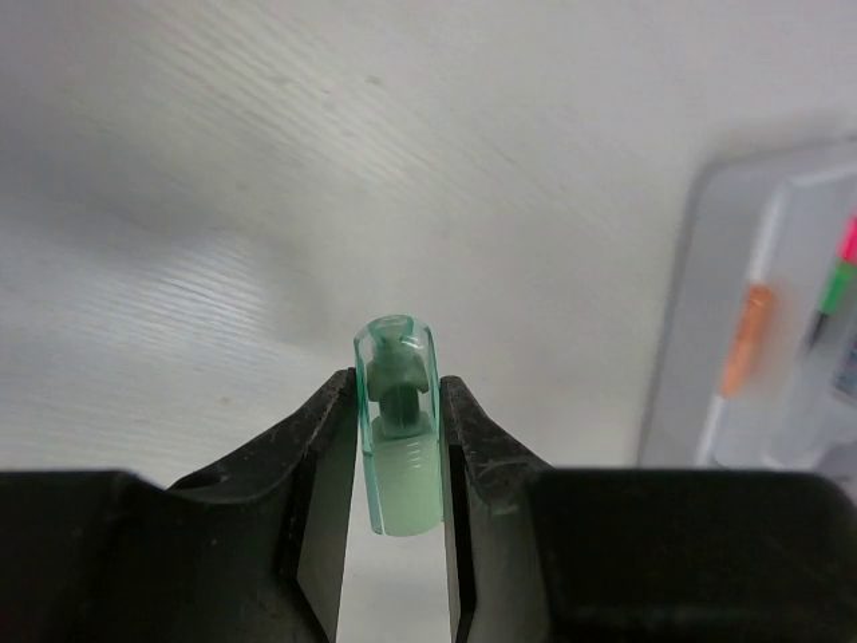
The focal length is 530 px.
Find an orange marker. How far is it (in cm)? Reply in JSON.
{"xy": [747, 338], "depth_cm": 37.1}
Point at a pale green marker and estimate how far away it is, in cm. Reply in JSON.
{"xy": [394, 348], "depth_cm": 13.9}
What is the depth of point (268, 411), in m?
0.228
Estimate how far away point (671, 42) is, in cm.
24.7
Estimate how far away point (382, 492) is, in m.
0.165
